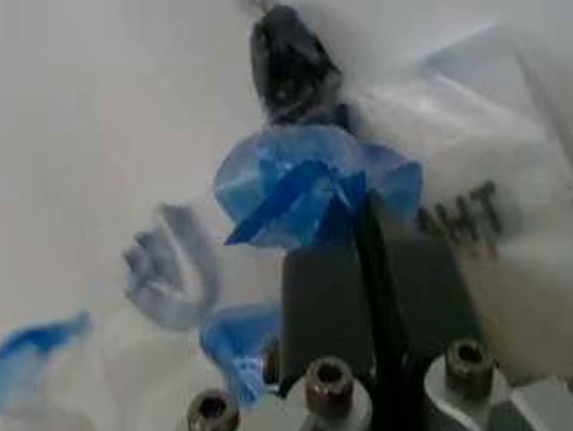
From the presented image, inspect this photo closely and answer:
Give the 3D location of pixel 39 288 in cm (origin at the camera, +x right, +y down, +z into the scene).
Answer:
(-27.8, 6.2, 64.9)

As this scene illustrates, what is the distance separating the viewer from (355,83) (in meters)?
0.438

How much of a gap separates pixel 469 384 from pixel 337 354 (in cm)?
2.1

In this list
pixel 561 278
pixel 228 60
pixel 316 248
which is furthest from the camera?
pixel 228 60

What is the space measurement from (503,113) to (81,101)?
0.369 m

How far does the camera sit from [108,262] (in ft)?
1.971

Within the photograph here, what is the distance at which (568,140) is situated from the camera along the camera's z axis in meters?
0.416

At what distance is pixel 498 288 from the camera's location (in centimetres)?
42.9

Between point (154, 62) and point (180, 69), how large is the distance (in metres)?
0.025

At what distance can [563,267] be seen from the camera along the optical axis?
0.391m

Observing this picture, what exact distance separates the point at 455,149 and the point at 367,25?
0.096 m

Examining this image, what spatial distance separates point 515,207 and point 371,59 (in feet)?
0.442

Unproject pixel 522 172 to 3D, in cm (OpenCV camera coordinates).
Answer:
(16.1, -2.2, 38.7)

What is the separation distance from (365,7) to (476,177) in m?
0.124

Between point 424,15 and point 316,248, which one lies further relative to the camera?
point 424,15

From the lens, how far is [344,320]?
0.334ft

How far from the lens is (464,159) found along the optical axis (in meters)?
0.403

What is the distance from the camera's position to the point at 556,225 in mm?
387

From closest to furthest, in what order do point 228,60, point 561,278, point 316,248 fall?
point 316,248, point 561,278, point 228,60

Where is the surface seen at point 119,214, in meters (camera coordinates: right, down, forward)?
(-0.167, -0.001, 0.573)

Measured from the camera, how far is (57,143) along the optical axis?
1.844 feet

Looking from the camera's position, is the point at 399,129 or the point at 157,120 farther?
the point at 157,120
